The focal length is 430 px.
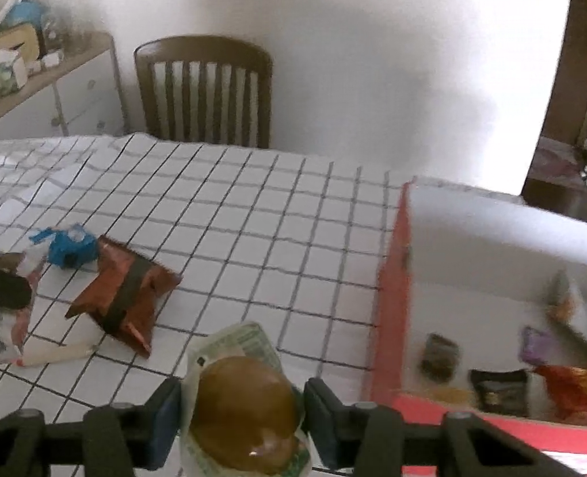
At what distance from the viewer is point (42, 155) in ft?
1.990

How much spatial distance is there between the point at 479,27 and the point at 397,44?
228mm

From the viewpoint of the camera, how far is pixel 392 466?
0.219ft

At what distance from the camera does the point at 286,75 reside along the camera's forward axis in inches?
45.16

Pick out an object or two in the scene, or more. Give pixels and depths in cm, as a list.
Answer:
- wrapped bun (243,408): 11.1 cm

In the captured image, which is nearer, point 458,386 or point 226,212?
point 458,386

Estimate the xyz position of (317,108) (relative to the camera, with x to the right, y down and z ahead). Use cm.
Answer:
(7.4, -37.5, 119.5)

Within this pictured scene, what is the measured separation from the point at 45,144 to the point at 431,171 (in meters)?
1.038

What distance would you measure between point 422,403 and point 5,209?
54.8cm

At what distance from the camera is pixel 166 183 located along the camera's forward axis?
0.536 m

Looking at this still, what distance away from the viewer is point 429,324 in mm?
371

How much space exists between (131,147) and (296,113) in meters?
0.700

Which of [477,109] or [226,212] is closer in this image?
[226,212]

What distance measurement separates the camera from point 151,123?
49.57 inches

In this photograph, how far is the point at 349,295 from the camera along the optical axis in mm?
397

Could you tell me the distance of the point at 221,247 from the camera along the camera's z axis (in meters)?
0.443

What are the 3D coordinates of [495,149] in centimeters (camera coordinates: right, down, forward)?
(60.1, -27.5, 115.4)

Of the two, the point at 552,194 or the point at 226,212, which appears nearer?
the point at 226,212
